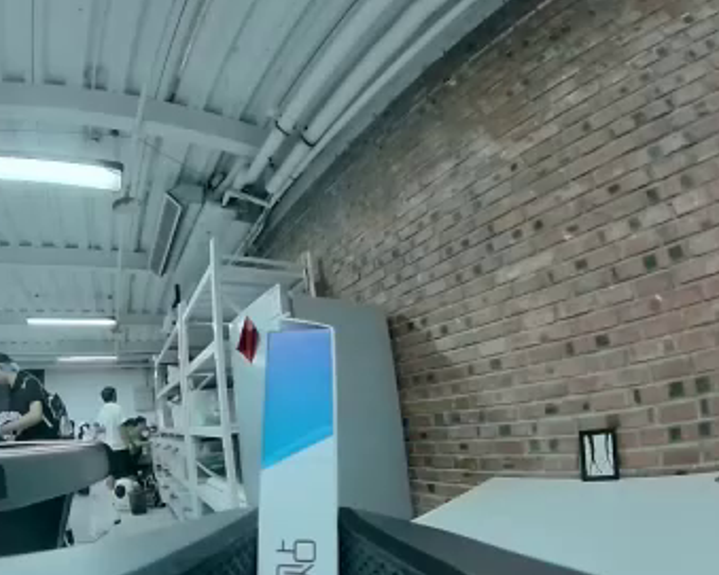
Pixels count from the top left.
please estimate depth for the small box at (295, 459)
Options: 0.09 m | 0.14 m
0.09 m
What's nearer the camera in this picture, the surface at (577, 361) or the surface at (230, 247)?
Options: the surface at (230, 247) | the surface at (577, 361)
the surface at (577, 361)
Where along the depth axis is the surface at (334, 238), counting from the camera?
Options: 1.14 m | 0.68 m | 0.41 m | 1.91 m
1.91 m
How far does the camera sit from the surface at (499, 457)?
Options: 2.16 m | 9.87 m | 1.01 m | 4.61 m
1.01 m
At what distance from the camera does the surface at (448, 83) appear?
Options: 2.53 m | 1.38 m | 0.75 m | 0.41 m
1.38 m
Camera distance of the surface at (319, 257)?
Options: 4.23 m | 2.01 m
2.01 m
